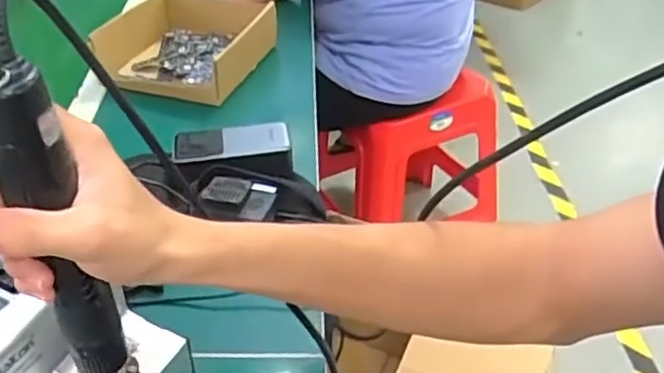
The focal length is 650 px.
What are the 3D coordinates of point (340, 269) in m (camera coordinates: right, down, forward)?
(0.004, 0.049, 0.391)

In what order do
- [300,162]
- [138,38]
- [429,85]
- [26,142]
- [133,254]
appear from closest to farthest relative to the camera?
[26,142] < [133,254] < [300,162] < [138,38] < [429,85]

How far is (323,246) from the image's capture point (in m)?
0.390

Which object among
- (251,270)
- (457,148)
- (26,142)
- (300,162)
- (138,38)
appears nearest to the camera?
(26,142)

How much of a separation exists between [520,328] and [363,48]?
3.100 feet

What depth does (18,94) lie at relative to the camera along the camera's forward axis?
27.8cm

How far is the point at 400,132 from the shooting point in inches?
58.92

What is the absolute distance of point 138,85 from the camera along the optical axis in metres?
0.919

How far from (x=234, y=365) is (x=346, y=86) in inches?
34.40

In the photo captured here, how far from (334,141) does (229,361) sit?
4.578ft

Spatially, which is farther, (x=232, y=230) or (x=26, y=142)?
(x=232, y=230)

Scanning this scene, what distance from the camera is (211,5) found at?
3.518ft

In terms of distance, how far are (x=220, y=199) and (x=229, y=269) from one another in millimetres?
282

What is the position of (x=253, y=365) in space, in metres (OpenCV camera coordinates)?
(-0.067, 0.150, 0.547)

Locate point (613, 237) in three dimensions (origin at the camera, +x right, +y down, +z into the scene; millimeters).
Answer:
(154, 28, 382)

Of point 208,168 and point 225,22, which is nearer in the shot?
point 208,168

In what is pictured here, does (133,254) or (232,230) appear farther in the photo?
(232,230)

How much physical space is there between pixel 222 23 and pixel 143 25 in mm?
137

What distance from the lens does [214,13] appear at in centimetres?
109.0

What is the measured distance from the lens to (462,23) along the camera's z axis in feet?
4.275

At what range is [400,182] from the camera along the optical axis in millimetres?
1646

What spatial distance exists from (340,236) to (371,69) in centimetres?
95.5

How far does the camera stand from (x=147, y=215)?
33.8 centimetres
